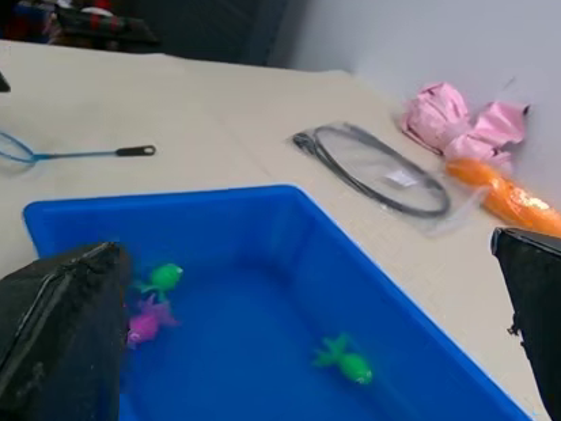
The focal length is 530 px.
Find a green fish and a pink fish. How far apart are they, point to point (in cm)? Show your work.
Green fish: pixel (165, 279), depth ~ 33.3 cm
Pink fish: pixel (155, 314), depth ~ 31.6 cm
Offset across the image ~ 1.9 cm
Depth offset = 33.3 - 31.6 = 1.7 cm
Distance = sqrt(offset across the image**2 + depth offset**2) = sqrt(1.9**2 + 1.7**2) = 2.5 cm
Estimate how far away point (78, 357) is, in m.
0.071
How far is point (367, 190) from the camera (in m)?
0.613
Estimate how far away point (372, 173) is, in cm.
66.0
